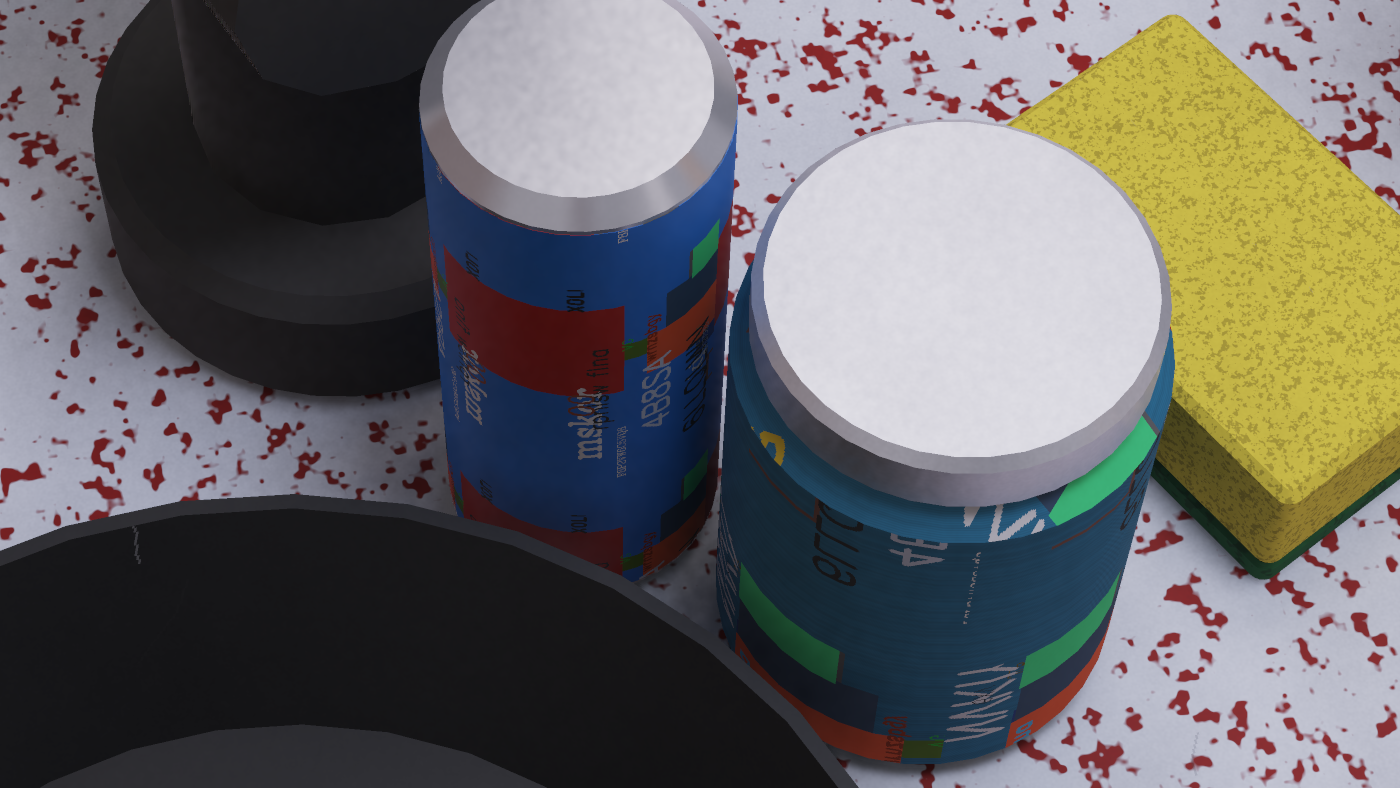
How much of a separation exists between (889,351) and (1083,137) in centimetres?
13.7

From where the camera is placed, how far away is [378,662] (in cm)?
64.2

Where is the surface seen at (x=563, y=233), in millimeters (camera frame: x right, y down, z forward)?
(-22, -26, 558)

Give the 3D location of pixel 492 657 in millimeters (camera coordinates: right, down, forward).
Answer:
(-38, 49, 636)

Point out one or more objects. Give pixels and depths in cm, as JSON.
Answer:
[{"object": "sponge", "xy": [1250, 291], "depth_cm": 67.0}, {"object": "can", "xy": [582, 269], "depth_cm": 56.7}]

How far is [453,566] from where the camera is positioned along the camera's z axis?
0.629 m

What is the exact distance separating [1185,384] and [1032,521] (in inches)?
3.82

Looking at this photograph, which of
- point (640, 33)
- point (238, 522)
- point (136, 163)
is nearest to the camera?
point (640, 33)

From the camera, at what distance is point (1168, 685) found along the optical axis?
66.3 cm

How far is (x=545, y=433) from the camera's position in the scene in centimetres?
61.4

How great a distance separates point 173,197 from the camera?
673 millimetres

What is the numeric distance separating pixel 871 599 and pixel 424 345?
127 millimetres

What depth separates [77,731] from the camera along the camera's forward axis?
64.0cm

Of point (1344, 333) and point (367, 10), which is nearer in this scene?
point (367, 10)

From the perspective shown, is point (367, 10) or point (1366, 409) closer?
point (367, 10)

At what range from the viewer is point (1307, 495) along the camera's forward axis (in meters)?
0.649

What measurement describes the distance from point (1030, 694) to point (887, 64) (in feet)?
0.543

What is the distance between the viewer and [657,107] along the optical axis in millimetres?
566
